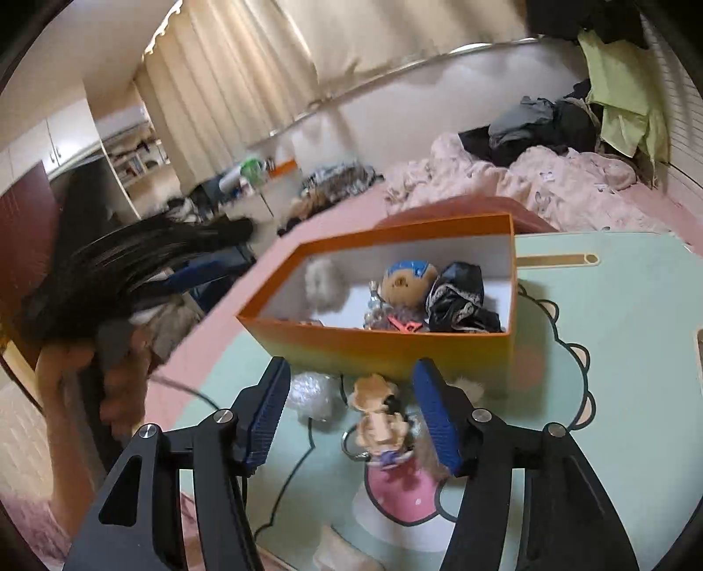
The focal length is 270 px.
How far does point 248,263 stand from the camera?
1665 millimetres

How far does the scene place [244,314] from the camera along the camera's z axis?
256mm

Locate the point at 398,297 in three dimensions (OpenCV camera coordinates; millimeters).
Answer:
(41, 2, 229)

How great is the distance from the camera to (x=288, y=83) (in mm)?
1105

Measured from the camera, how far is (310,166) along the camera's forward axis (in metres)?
1.526

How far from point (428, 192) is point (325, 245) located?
0.491 m

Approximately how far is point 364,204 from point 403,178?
0.255 meters

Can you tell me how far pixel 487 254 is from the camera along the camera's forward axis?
21.4cm

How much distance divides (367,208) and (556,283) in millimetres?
1030

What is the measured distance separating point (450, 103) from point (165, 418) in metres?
1.639

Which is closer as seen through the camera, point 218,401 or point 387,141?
point 218,401

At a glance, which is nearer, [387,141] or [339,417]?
[339,417]

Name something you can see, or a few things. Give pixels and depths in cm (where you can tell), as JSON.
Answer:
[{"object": "table", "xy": [615, 351]}, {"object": "plastic bag", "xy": [309, 393], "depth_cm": 18.2}, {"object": "doll keychain", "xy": [379, 421], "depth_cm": 14.7}]

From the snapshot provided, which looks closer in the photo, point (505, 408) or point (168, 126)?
point (505, 408)

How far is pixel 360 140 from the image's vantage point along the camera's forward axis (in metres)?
1.317

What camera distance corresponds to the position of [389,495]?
13.0 centimetres

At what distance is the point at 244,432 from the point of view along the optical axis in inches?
2.75

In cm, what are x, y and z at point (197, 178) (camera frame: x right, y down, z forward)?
(-115.4, -88.4, 167.2)
